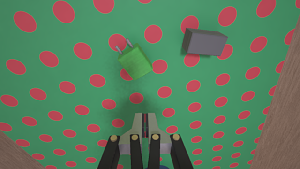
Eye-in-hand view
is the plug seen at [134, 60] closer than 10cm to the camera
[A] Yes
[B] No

[B]

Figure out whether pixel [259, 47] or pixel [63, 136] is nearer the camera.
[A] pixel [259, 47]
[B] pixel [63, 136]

[A]

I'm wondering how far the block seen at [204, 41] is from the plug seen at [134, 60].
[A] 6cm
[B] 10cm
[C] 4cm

[B]

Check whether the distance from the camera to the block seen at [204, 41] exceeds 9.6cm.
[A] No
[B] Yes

[B]

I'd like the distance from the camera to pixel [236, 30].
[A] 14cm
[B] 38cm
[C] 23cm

[C]

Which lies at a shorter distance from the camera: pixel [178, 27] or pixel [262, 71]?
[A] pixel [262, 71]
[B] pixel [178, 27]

[B]

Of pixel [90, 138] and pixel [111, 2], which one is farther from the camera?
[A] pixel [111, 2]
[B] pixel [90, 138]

[B]

